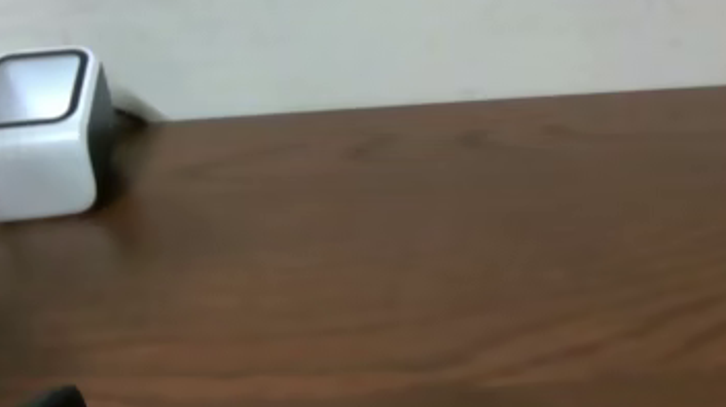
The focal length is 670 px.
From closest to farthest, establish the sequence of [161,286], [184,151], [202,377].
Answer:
[202,377]
[161,286]
[184,151]

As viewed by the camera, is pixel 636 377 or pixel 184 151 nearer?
pixel 636 377

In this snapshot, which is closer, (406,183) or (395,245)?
(395,245)

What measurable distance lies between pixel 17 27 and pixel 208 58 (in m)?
0.156

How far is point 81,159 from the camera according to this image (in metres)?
0.468

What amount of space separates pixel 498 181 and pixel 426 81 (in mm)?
158

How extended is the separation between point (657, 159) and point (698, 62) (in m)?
0.162

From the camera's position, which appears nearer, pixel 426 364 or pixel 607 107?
pixel 426 364

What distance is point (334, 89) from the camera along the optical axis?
60.7 centimetres

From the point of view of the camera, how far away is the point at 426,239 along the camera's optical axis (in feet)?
1.406

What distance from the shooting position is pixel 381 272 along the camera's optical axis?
404 millimetres

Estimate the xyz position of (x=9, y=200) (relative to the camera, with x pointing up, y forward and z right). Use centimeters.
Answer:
(0.2, 47.4, -24.0)

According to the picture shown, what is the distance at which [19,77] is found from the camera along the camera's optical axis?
507 mm

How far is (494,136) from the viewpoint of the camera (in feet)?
1.794

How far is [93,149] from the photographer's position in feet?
1.600

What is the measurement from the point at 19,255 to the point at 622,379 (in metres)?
0.375

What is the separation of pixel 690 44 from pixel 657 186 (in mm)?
201

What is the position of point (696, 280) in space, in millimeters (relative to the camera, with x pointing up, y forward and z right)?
(-45, 373, 194)

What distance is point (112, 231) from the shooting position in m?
0.467

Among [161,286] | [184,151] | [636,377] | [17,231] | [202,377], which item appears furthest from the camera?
[184,151]

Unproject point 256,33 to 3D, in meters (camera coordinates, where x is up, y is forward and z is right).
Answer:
(0.146, 0.581, -0.090)

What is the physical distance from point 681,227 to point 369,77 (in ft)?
0.989

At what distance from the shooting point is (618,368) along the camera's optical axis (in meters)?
0.321
